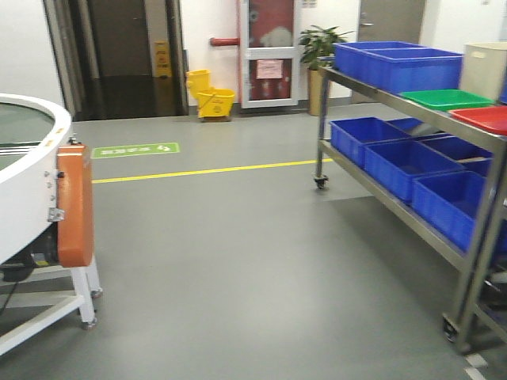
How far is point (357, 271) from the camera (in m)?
2.078
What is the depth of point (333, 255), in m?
2.139
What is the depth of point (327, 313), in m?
1.784
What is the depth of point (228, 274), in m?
2.035
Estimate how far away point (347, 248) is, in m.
2.170
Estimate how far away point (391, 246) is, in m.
2.250
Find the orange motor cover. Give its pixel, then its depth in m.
(75, 233), 1.382 m
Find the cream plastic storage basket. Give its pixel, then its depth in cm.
(483, 63), 172.1 cm
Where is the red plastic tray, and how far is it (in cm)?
(482, 116), 156.6 cm
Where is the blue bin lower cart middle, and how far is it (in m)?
(402, 161), 2.280 m
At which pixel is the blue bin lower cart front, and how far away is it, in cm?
(451, 207), 160.0 cm
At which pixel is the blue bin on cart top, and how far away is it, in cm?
(396, 66), 195.3 cm
